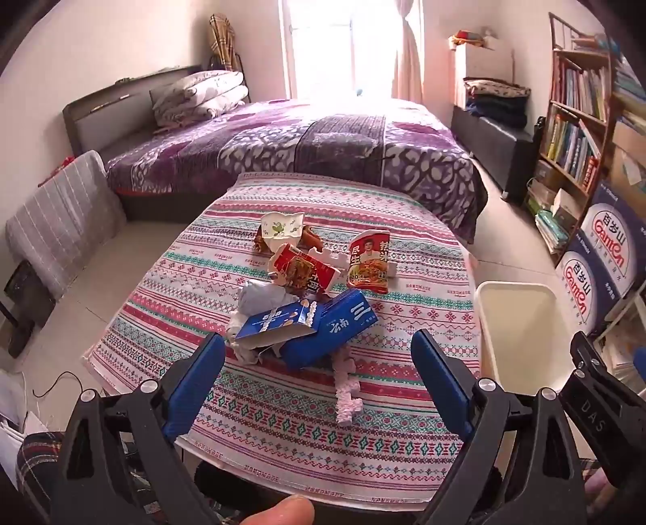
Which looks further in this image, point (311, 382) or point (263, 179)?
point (263, 179)

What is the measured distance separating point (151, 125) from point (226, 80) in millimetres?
699

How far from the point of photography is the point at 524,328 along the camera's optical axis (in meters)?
0.312

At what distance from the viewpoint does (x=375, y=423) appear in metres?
0.237

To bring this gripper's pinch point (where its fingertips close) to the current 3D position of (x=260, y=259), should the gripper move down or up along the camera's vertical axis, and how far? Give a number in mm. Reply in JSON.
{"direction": "up", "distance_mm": 49}

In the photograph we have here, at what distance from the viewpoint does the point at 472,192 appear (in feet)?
1.941

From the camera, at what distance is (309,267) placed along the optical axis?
1.072ft

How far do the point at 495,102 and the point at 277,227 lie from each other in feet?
6.241

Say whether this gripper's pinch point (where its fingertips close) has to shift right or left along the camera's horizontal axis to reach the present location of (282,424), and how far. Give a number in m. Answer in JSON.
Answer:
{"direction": "left", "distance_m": 0.041}

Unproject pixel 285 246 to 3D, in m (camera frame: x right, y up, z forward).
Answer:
(-0.044, 0.028, 0.331)

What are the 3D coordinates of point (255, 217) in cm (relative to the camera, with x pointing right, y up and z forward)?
(-14.1, 11.1, 53.8)

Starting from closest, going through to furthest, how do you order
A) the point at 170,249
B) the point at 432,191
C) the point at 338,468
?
the point at 338,468, the point at 170,249, the point at 432,191

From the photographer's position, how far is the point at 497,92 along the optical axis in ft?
3.607

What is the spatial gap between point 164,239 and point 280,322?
986 mm

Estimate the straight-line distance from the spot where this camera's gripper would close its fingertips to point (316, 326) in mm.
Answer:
135

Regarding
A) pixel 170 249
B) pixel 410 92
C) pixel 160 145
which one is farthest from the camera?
pixel 410 92

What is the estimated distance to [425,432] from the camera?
221 mm

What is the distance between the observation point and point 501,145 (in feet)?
3.311

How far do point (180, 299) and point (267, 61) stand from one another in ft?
9.405

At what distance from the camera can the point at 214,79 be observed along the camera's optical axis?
1366 mm

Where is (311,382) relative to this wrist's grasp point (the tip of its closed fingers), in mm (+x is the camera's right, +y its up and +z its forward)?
(-9, -105, 150)

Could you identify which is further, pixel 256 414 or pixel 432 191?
pixel 432 191

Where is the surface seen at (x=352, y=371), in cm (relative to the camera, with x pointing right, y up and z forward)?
(4.0, -12.4, 27.6)

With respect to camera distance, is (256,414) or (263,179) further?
(263,179)

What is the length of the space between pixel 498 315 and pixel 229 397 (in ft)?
1.399

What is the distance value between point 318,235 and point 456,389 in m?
0.427

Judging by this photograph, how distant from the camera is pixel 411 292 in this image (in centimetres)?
36.9
